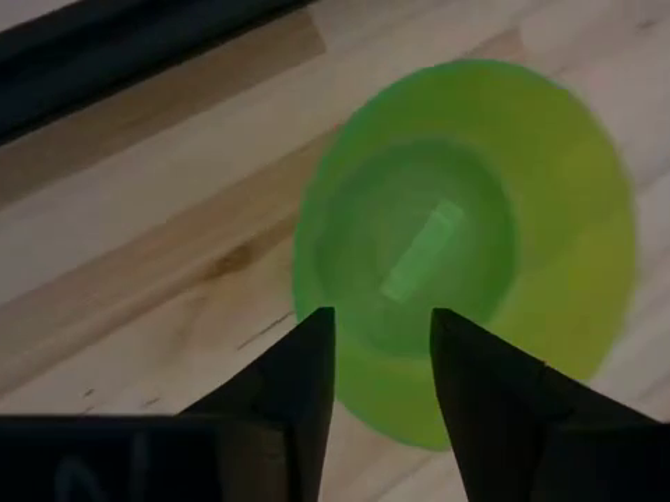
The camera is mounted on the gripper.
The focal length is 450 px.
### How far from the tips of my gripper is the green bowl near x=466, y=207?
Something like 86mm.

